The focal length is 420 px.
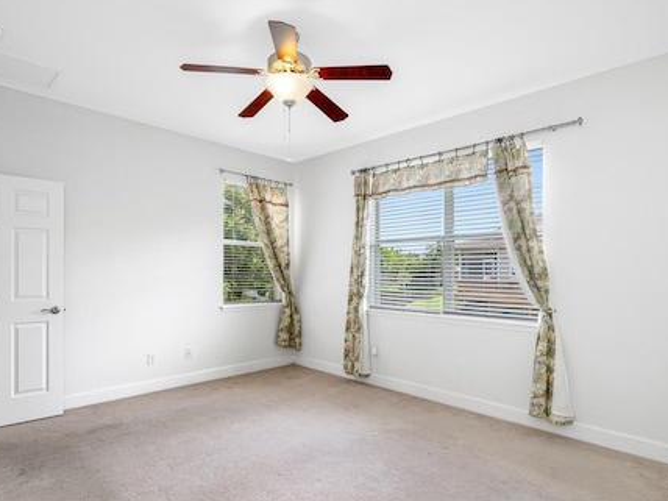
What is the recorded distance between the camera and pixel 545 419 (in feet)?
10.9

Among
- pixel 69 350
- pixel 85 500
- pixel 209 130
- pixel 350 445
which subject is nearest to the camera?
pixel 85 500

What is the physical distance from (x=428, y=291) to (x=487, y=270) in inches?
26.8

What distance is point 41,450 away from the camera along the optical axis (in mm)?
2888

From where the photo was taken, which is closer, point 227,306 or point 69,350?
point 69,350

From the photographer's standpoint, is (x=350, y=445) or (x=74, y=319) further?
(x=74, y=319)

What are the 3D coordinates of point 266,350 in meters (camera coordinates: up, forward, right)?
(-1.31, 5.41, -0.89)

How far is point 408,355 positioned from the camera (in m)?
4.45

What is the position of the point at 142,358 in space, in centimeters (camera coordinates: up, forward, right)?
(-113, 428, -199)

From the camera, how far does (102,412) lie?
3.67 meters

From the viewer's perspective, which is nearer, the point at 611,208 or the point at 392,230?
the point at 611,208

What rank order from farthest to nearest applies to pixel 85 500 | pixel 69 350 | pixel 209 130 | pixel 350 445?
pixel 209 130, pixel 69 350, pixel 350 445, pixel 85 500

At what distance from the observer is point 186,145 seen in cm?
474

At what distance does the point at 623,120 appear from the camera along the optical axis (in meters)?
3.18

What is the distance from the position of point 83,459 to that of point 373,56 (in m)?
3.44

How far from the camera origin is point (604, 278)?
3.20 meters

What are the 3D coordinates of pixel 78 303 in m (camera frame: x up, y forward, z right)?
(-0.50, 3.87, -2.39)

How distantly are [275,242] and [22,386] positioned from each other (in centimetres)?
298

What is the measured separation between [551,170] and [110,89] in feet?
12.3

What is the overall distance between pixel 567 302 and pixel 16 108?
15.9 feet

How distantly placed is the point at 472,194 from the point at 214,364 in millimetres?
3410

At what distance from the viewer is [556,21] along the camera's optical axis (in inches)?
106

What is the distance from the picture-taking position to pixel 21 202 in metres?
3.51
